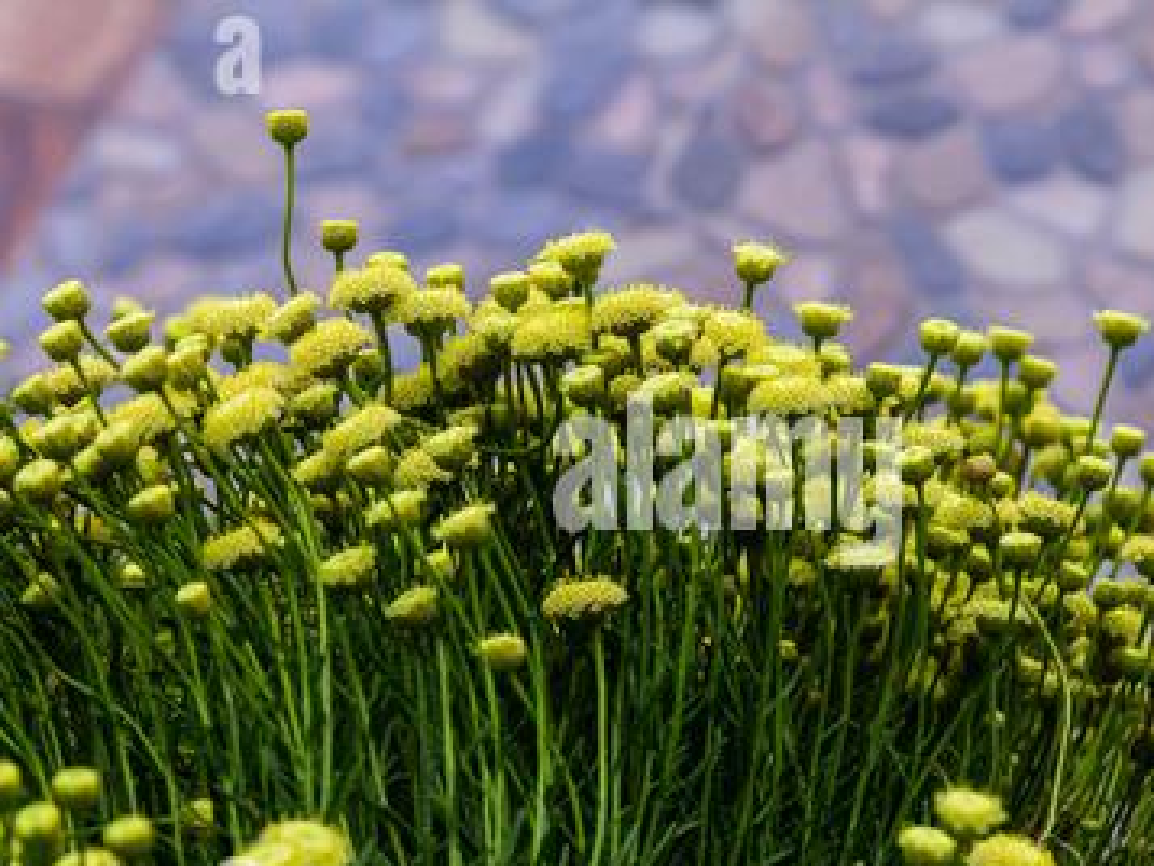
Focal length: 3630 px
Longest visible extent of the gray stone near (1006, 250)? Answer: roughly 5.4 cm
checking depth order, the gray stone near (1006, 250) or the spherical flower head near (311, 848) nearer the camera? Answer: the spherical flower head
